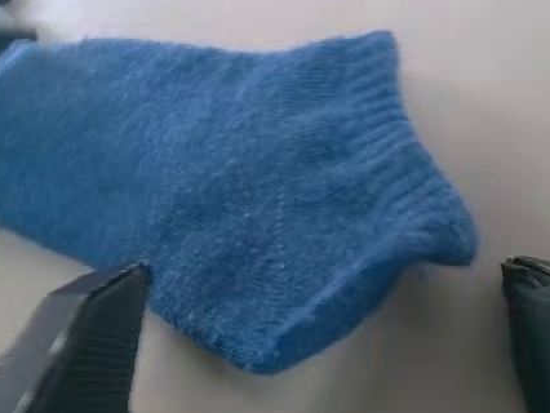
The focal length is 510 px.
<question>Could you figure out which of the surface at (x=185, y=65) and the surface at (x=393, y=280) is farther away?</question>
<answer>The surface at (x=185, y=65).</answer>
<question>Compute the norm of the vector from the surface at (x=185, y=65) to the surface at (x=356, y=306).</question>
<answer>~8.6 centimetres.</answer>
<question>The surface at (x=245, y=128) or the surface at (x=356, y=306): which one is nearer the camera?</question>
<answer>The surface at (x=356, y=306).</answer>
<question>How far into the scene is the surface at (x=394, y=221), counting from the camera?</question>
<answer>~9.6 centimetres.</answer>
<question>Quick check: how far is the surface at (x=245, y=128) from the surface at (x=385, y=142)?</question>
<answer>~3.3 centimetres.</answer>
